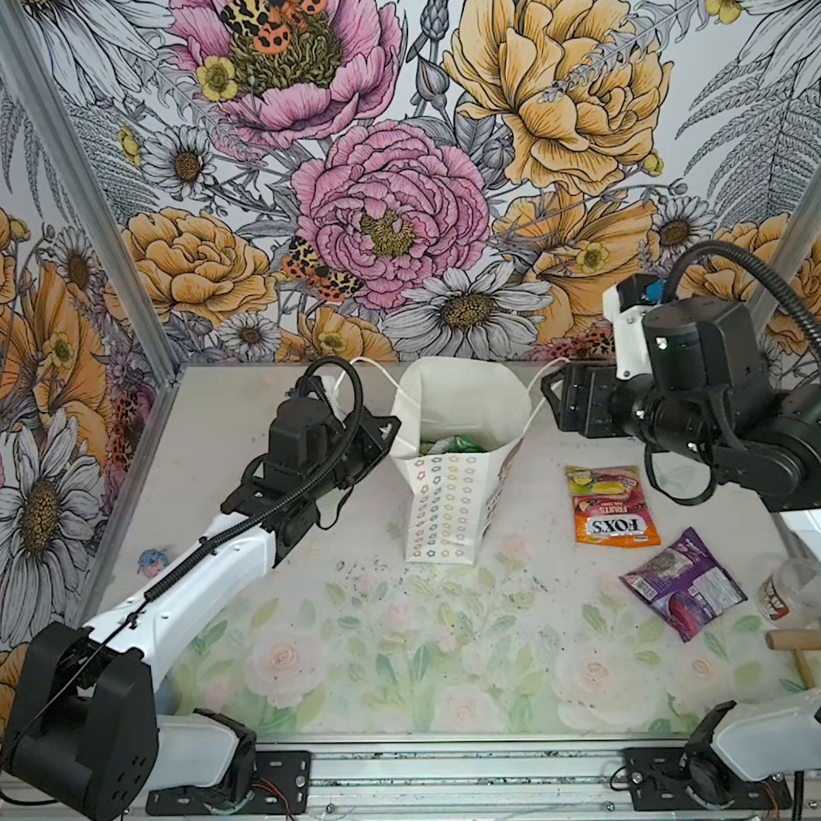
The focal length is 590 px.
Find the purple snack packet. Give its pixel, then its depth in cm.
(685, 584), 89.2 cm
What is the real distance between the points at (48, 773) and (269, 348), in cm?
92.1
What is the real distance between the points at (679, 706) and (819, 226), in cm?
80.5
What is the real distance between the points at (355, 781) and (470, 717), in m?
0.17
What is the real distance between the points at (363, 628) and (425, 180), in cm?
72.1
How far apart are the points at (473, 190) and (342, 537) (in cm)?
61.9
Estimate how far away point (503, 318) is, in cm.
118.9
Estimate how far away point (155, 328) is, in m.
1.17
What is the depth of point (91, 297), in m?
1.00
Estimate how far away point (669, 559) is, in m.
0.93
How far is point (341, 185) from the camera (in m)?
0.97
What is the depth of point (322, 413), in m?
0.64
